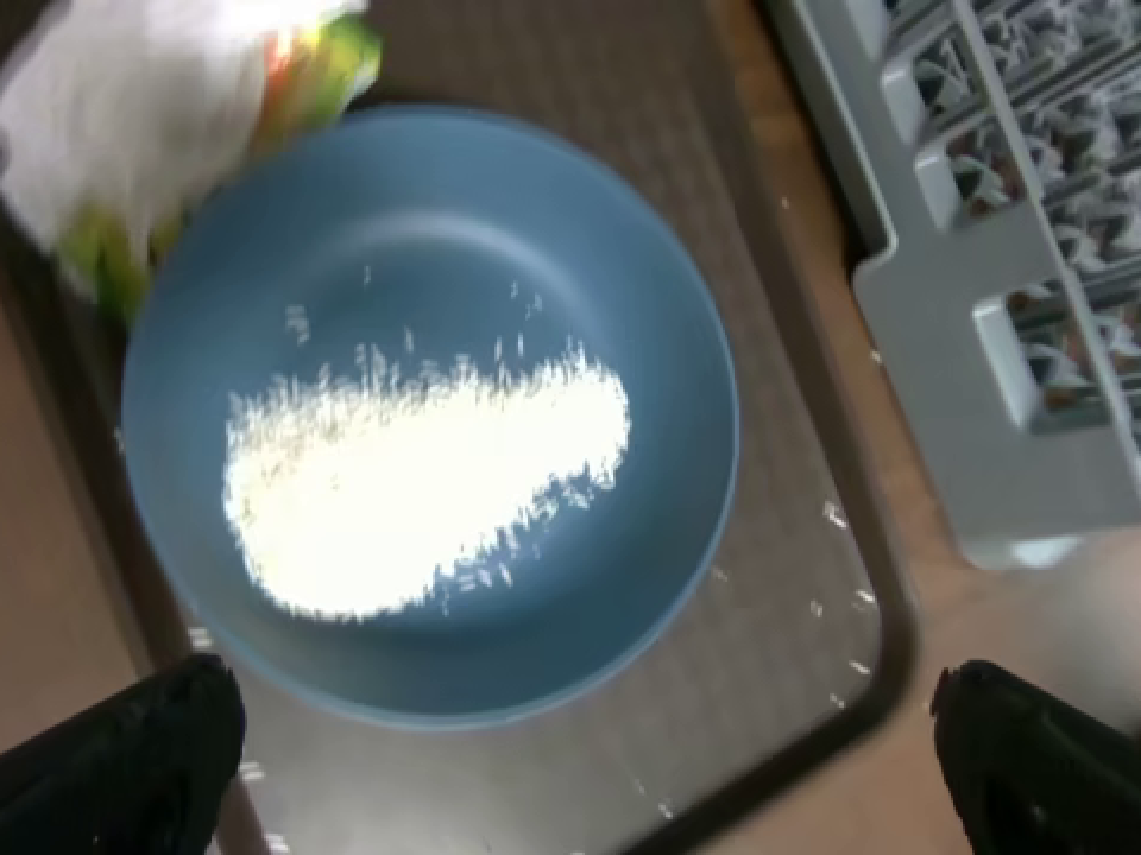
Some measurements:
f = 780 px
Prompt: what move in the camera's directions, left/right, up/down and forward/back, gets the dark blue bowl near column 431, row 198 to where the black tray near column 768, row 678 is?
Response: right by 5.4 in, down by 7.7 in, forward by 2.3 in

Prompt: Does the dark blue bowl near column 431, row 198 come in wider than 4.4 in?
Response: yes

